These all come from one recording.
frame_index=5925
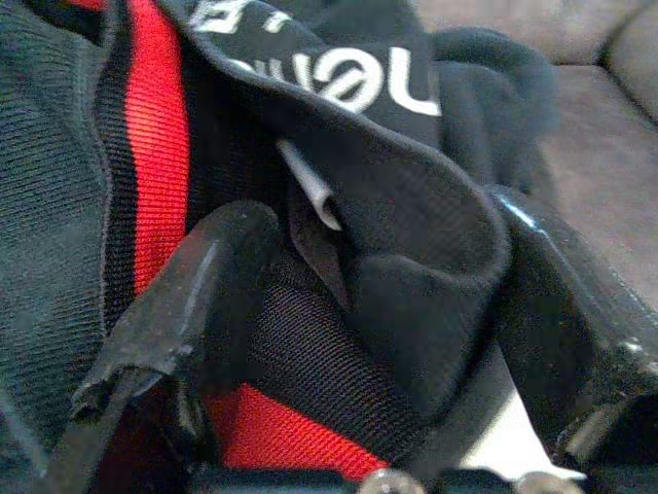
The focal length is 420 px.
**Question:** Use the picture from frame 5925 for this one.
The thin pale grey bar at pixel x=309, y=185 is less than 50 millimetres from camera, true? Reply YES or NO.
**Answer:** NO

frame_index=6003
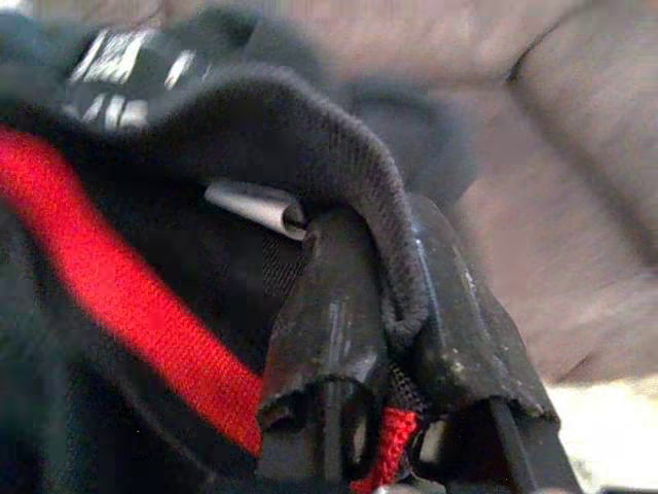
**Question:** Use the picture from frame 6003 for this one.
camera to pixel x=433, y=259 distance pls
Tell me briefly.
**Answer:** About 62 millimetres.

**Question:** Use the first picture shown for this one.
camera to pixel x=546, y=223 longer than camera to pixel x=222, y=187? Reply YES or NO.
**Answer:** NO

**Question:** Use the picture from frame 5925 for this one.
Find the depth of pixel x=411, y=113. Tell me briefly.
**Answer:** Approximately 111 millimetres.

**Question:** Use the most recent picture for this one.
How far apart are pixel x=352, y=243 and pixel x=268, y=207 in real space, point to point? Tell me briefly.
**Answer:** About 34 millimetres.

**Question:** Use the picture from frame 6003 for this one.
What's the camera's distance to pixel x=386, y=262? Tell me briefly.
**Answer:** 63 millimetres from the camera.

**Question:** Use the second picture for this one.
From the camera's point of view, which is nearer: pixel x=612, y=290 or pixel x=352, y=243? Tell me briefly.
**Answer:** It looks like pixel x=352, y=243 is nearer.

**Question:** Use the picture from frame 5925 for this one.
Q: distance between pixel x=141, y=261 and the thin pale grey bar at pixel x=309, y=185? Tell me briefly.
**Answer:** Roughly 42 millimetres.

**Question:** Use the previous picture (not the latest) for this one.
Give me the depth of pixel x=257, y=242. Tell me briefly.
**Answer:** Estimated at 85 millimetres.

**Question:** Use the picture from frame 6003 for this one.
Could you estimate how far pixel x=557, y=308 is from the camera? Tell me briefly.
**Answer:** 518 millimetres or so.

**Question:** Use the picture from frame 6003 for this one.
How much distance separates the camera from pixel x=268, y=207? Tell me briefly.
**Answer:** Approximately 94 millimetres.

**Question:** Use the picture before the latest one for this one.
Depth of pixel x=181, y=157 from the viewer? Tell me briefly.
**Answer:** It's roughly 94 millimetres from the lens.

